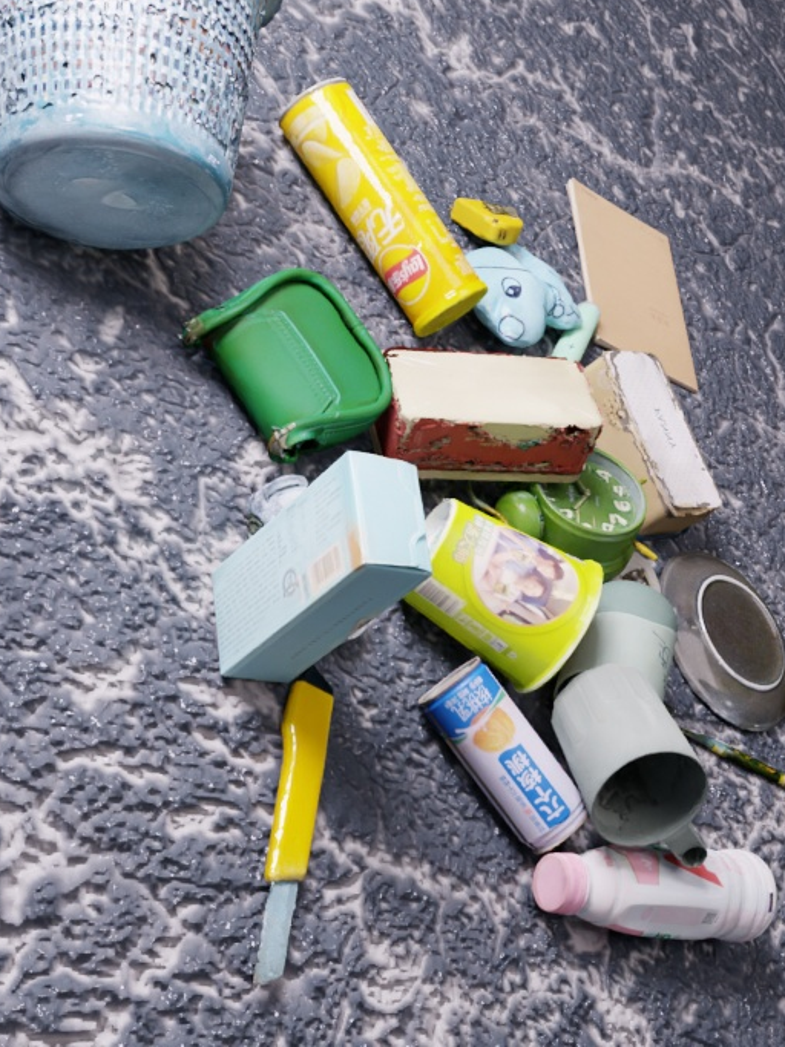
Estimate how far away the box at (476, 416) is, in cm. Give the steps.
Edges: (377, 422), (600, 433)
Real size ~ 17.0 cm
Apparent size = sqrt((600 - 377)**2 + (433 - 422)**2) = 223 px
Focal length ~ 1410 px
Distance = focal length * real size / apparent size = 1410 * 17.0 / 223 = 107.5 cm
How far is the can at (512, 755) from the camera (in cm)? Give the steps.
Edges: (444, 676), (566, 841)
Real size ~ 14.2 cm
Apparent size = sqrt((566 - 444)**2 + (841 - 676)**2) = 205 px
Distance = focal length * real size / apparent size = 1410 * 14.2 / 205 = 97.7 cm
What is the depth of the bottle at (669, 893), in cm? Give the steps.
Edges: (531, 890), (778, 896)
Real size ~ 17.8 cm
Apparent size = sqrt((778 - 531)**2 + (896 - 890)**2) = 247 px
Distance = focal length * real size / apparent size = 1410 * 17.8 / 247 = 101.6 cm
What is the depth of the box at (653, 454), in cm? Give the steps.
Edges: (605, 352), (685, 529)
Real size ~ 17.6 cm
Apparent size = sqrt((685 - 605)**2 + (529 - 352)**2) = 194 px
Distance = focal length * real size / apparent size = 1410 * 17.6 / 194 = 127.9 cm
